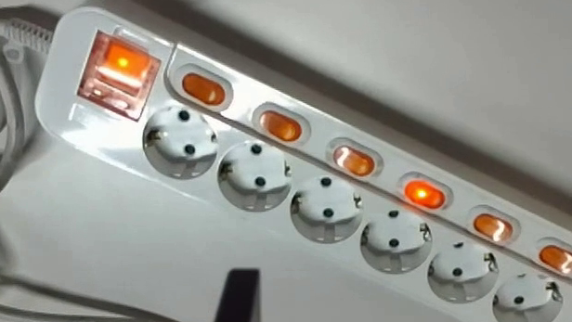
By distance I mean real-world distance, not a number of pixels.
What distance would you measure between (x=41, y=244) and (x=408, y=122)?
237 mm

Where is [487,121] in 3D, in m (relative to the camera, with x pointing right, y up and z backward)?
(0.112, 0.022, -0.377)

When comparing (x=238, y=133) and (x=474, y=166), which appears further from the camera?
(x=474, y=166)

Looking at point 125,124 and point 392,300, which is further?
point 392,300

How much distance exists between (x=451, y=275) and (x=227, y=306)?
0.276 m

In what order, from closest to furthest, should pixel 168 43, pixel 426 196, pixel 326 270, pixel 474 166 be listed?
pixel 168 43
pixel 426 196
pixel 474 166
pixel 326 270

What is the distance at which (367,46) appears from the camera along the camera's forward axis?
368 mm

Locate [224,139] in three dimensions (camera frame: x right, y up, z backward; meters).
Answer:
(-0.031, 0.010, -0.351)

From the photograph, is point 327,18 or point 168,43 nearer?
point 168,43

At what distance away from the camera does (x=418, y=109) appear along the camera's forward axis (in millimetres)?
378

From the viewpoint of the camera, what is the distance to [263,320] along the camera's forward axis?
1.435ft

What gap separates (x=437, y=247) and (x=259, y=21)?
0.508ft

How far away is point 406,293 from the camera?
0.383 meters

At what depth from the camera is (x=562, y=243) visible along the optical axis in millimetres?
362

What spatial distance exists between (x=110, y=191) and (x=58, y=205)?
3.4cm

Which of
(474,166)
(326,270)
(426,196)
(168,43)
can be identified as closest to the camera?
(168,43)

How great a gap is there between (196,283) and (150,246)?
0.037 metres

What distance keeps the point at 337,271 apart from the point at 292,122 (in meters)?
0.117

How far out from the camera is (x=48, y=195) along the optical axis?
41.4cm

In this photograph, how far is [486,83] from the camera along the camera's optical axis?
0.370 meters

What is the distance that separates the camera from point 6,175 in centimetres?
38.0

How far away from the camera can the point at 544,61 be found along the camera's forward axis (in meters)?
0.363

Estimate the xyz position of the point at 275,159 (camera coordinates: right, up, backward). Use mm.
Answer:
(-6, 1, -369)
